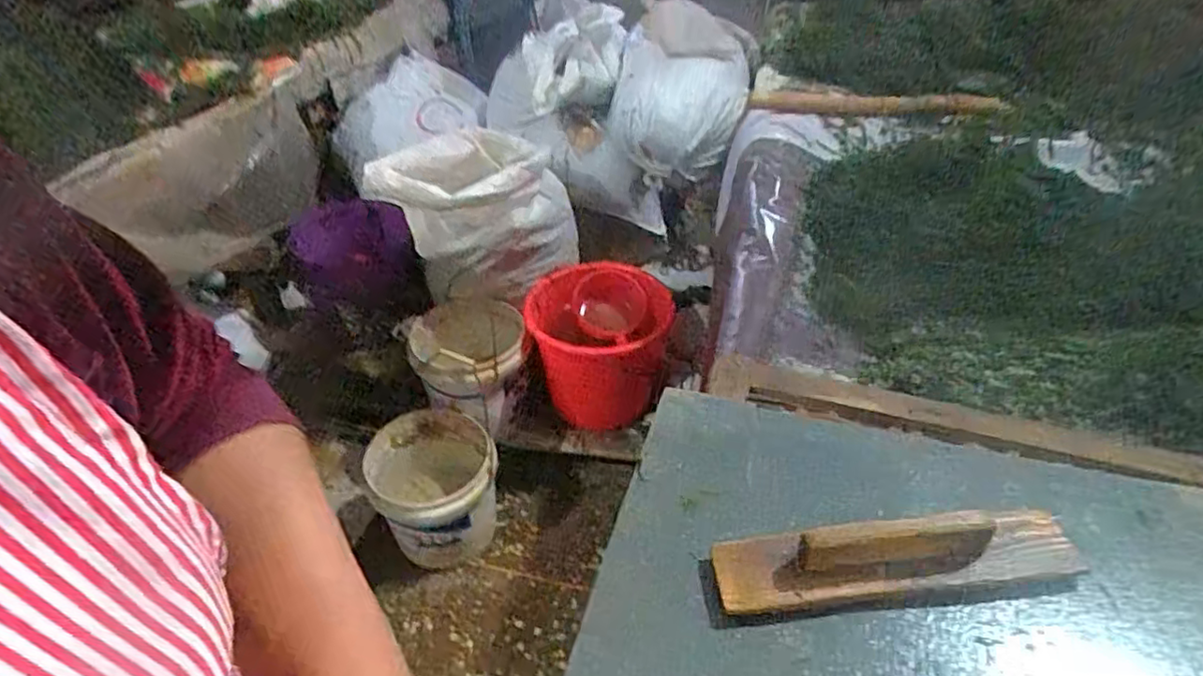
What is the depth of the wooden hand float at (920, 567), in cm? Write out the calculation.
Endpoints: (714, 584), (1065, 534)
Real size ≈ 22.8 cm
Size in pixels = √((1065 - 714)² + (584 - 534)²) = 355 px
Focal length ≈ 640 px
Distance = focal length · real size / size in pixels = 640 · 22.8 / 355 = 41.1 cm
